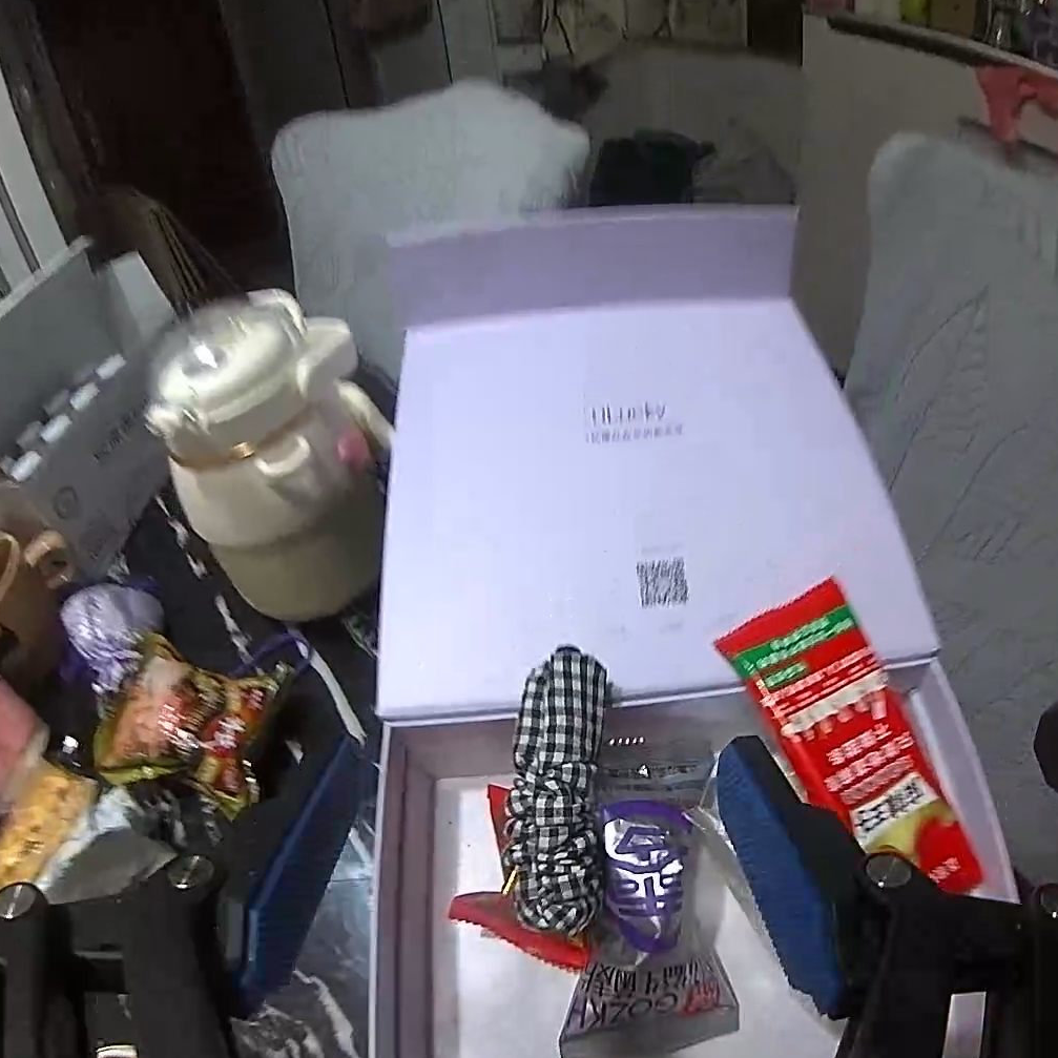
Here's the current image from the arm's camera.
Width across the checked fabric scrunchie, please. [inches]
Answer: ~1 inch.
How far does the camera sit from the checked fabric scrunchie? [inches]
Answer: ~7 inches.
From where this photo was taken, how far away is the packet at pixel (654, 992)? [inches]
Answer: ~7 inches.
